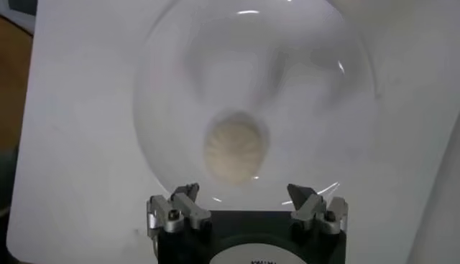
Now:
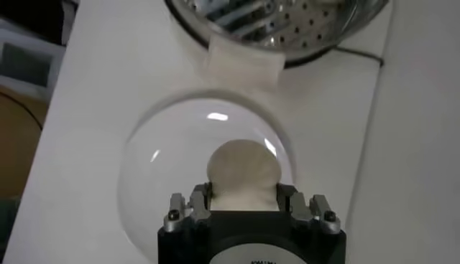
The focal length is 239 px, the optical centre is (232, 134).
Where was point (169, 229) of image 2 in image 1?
on the gripper
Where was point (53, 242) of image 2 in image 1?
[67, 176]
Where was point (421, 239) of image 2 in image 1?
out of view
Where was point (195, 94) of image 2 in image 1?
out of view
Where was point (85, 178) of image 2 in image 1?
[95, 98]
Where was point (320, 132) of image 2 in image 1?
[412, 37]
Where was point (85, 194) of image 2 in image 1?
[98, 119]
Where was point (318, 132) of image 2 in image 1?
[409, 37]
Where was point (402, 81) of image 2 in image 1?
out of view
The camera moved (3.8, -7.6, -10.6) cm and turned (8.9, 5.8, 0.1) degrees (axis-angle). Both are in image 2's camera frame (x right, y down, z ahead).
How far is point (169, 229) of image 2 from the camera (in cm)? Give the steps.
In image 1: it moves with the camera, so can't triangulate
Depth ≈ 14.4 cm
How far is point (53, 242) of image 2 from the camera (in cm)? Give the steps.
In image 1: (67, 176)
Lens distortion: small
Corrected for the turn = (67, 176) rotated by (-8.9, -5.8, -0.1) degrees = (20, 221)
Parallax in x = 20 − 53 = -33 px
Pixels from centre = 20 − 232 = -212 px
Depth = (focal length × move right − pixels from centre × move ahead) / parallax = (239 × 3.8 − (-212) × (-10.6)) / (-33) = (908.2 − 2247.2) / (-33) = -1339 / (-33) = 40.6 cm
